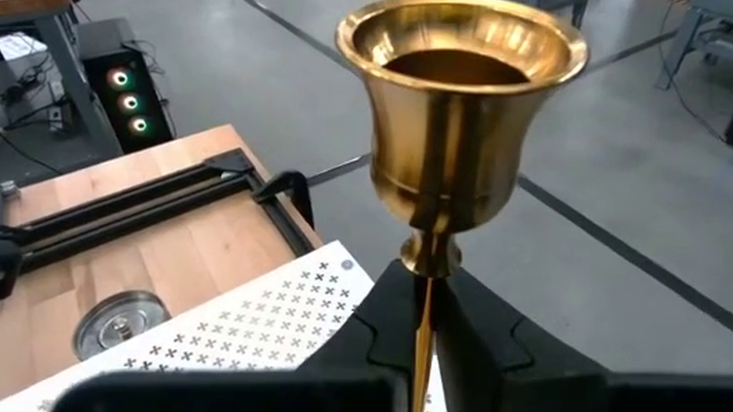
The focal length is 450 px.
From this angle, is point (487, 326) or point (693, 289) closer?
point (487, 326)

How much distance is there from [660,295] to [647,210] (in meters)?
0.476

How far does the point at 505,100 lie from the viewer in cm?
6.8

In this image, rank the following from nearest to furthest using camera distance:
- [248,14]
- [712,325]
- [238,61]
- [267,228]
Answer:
[267,228]
[712,325]
[238,61]
[248,14]

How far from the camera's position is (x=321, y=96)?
2.672 m

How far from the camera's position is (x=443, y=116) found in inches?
2.73

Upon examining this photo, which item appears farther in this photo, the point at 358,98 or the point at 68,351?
the point at 358,98

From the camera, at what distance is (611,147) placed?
2.222 metres

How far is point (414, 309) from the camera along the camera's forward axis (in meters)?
0.079

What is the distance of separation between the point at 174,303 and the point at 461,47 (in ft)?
1.679

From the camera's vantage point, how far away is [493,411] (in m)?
0.061

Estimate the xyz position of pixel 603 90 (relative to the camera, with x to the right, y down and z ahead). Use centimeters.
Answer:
(144.6, -70.4, 265.5)

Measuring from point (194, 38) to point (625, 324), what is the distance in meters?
3.325

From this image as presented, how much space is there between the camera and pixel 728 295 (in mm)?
1509

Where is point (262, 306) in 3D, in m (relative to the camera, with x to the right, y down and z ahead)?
(-0.075, 0.072, 0.328)

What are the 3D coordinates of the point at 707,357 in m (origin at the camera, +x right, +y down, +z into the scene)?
(1.064, 0.473, 1.340)

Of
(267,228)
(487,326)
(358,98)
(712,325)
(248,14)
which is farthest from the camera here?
(248,14)

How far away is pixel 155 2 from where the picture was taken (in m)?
4.034

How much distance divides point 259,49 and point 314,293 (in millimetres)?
3158

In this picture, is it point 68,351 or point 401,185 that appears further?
point 68,351

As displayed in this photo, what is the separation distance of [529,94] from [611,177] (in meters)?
2.272

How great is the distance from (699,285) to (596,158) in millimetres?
805

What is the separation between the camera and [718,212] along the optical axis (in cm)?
183.0
